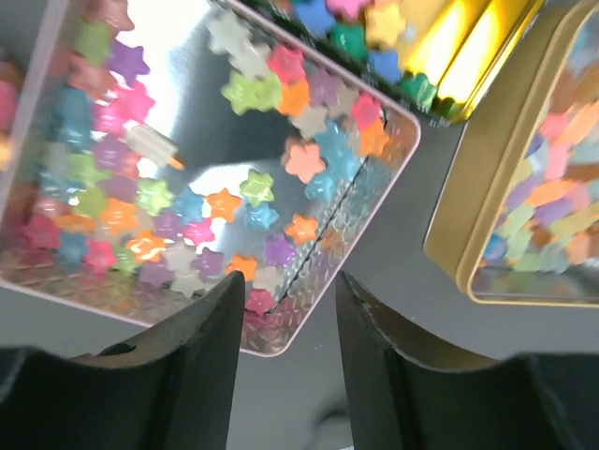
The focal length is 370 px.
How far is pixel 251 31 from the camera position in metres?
0.197

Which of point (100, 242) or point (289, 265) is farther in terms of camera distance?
point (289, 265)

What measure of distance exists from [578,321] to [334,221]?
1.003 ft

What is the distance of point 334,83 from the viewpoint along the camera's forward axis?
0.212m

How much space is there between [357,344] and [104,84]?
18.4 cm

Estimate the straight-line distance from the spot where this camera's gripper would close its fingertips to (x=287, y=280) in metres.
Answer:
0.119

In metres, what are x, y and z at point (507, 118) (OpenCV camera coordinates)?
(0.124, -0.065, 0.216)

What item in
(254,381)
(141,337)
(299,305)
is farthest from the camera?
(254,381)

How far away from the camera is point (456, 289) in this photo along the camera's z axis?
12.46 inches

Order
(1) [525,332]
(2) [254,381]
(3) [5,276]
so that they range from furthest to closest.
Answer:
(1) [525,332] > (2) [254,381] > (3) [5,276]

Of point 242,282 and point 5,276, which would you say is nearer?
point 242,282

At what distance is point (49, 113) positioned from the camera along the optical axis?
0.177 metres

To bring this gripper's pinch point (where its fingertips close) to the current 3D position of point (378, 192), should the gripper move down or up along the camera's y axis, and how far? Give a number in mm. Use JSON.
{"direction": "up", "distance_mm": 41}

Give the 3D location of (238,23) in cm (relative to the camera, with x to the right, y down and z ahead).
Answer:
(-3.3, -10.9, 19.4)

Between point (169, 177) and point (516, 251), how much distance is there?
0.273m

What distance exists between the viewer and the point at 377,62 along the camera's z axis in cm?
20.2

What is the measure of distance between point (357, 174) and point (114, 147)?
0.146 meters

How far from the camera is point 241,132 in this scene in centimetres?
22.0

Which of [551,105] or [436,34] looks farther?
[551,105]

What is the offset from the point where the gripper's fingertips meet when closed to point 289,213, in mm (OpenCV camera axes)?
(-3, -30, 97)

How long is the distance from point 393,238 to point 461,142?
0.083m

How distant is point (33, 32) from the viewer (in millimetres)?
182

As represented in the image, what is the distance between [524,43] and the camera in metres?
0.210

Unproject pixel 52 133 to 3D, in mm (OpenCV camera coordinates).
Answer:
(-130, -50, 192)

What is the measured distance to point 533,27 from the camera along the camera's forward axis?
0.672ft

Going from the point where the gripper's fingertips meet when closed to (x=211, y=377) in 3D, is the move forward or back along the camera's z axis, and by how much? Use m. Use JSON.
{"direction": "back", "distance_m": 0.067}

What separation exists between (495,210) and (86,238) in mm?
248
